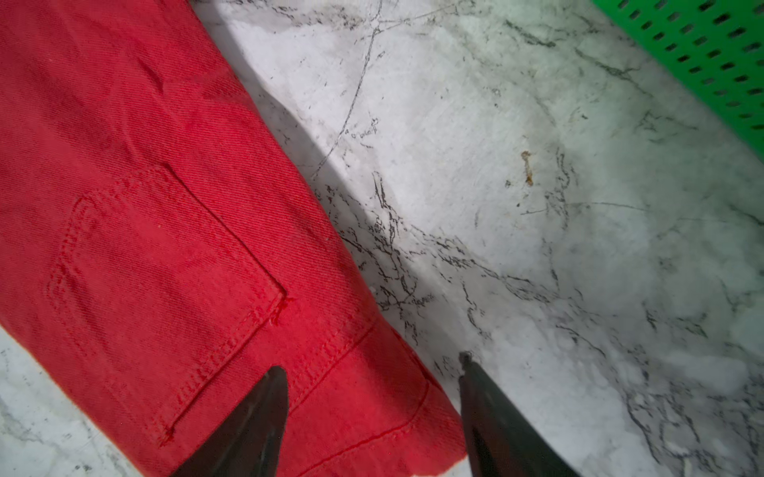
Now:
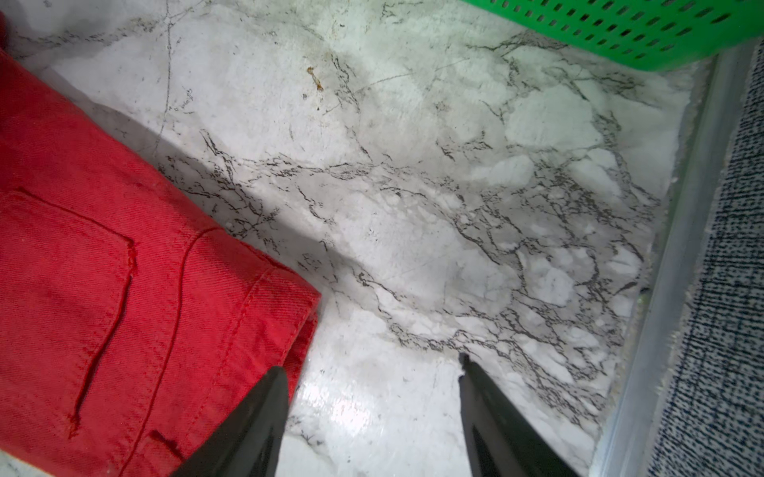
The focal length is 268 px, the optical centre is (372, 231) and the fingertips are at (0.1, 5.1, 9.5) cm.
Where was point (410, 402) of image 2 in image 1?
out of view
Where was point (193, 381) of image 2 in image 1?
[301, 450]
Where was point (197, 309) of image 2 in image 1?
[336, 396]
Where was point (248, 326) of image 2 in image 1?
[391, 445]
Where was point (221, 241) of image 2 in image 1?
[383, 336]
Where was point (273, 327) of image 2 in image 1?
[419, 460]
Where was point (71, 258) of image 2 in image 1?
[204, 267]
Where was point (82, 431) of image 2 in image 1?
[174, 445]
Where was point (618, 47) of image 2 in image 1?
out of view
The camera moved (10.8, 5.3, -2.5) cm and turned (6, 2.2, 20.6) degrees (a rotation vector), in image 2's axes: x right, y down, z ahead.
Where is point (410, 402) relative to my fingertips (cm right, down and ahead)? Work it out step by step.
Match in image 1: out of view, so can't triangulate
Depth ≈ 17.0 cm
Right of the camera ≈ 2.4 cm
Down from the camera ≈ 10.2 cm
From the fingertips = (right, down, depth) − fingertips = (2.4, 10.2, 17.0) − (0.1, 5.1, 9.5) = (2.3, 5.1, 7.5) cm
Between the fingers? no
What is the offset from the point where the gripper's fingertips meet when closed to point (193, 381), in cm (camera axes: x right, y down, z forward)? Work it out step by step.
Match in image 1: (301, 450)
Lens distortion: small
With the camera's turn undone = (301, 450) rotated by (-6, -2.2, -20.6) degrees = (378, 517)
Disparity in x = 378 − 193 = 185 px
Pixels from centre = 378 − 372 = 6 px
Depth = (focal length × move right − pixels from centre × move ahead) / disparity = (268 × 10.8 − 6 × (-2.5)) / 185 = (2894.4 − (-15)) / 185 = 2909.4 / 185 = 15.7 cm
Right of the camera ≈ -10.5 cm
Down from the camera ≈ 8.2 cm
From the fingertips = (right, down, depth) − fingertips = (-10.5, 8.2, 15.7) − (0.1, 5.1, 9.5) = (-10.6, 3.1, 6.2) cm
Between the fingers? no
